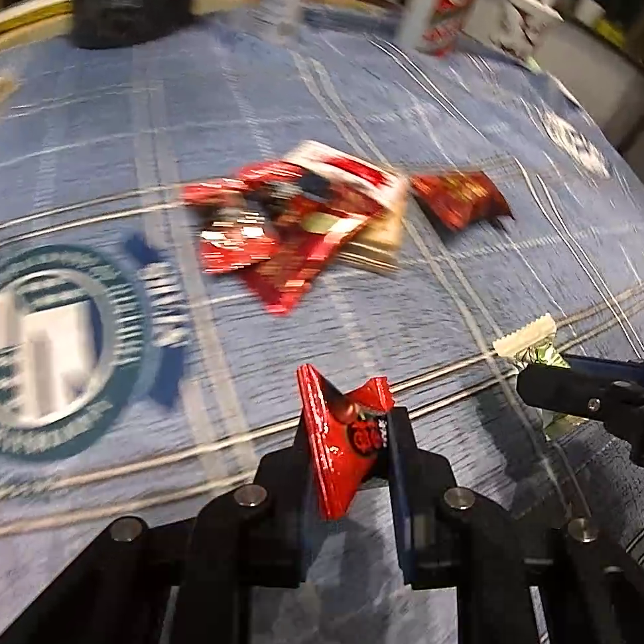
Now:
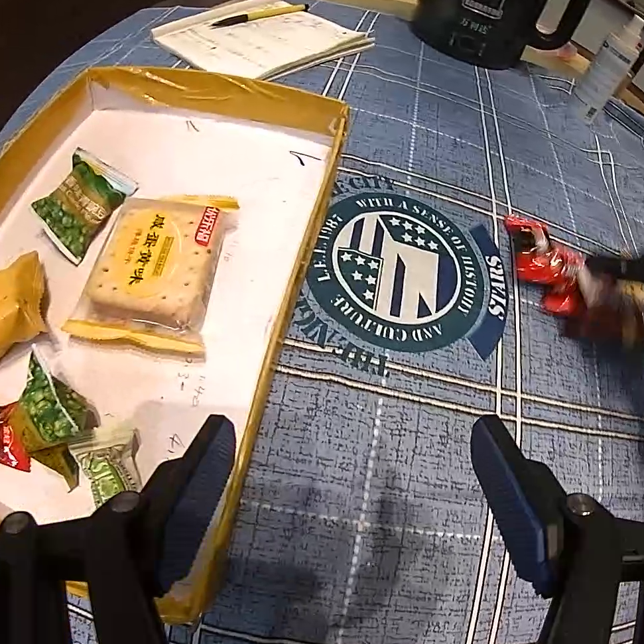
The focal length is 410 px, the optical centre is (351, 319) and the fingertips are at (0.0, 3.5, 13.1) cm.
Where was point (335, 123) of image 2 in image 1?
out of view
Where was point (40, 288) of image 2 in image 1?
out of view
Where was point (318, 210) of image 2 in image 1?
out of view
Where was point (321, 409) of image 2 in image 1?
[17, 571]
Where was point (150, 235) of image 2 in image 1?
out of view
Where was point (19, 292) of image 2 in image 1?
out of view
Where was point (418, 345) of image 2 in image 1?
[88, 437]
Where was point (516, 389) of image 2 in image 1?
[232, 433]
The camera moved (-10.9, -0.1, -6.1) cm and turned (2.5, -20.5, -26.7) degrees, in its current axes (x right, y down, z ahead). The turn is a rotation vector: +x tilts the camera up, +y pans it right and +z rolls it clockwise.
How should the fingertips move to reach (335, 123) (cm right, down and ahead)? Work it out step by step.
Same point in image 1: out of view, so can't triangulate
Depth by eye ≈ 26.9 cm
Right of the camera ≈ -1.2 cm
Down from the camera ≈ -14.0 cm
Offset = (right, down, depth) - fingertips = (-1.2, -14.0, 26.9) - (0.0, 3.5, 13.1) = (-1.2, -17.5, 13.8) cm
Between the fingers? no
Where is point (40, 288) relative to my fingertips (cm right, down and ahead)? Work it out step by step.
Same point in image 1: out of view, so can't triangulate
Depth by eye ≈ 18.1 cm
Right of the camera ≈ -17.5 cm
Down from the camera ≈ -1.7 cm
Offset = (right, down, depth) - fingertips = (-17.5, -1.7, 18.1) - (0.0, 3.5, 13.1) = (-17.5, -5.2, 5.0) cm
Between the fingers? no
